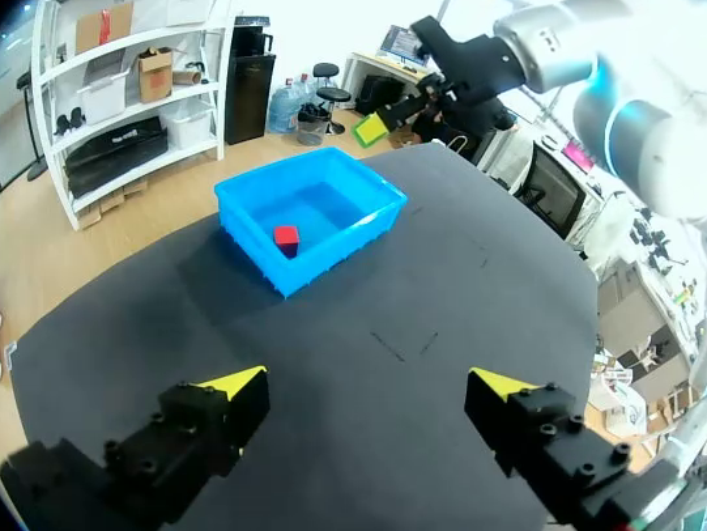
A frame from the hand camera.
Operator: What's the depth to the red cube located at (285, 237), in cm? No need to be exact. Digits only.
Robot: 34
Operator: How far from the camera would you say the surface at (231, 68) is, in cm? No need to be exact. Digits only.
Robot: 132
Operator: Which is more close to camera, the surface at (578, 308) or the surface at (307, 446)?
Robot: surface at (307, 446)
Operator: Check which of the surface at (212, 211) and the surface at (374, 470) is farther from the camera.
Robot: surface at (212, 211)
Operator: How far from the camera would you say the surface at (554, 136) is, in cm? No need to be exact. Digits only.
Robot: 204
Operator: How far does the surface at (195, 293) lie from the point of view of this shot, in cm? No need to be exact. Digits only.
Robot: 29
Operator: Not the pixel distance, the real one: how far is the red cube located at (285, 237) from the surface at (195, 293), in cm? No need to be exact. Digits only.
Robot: 13
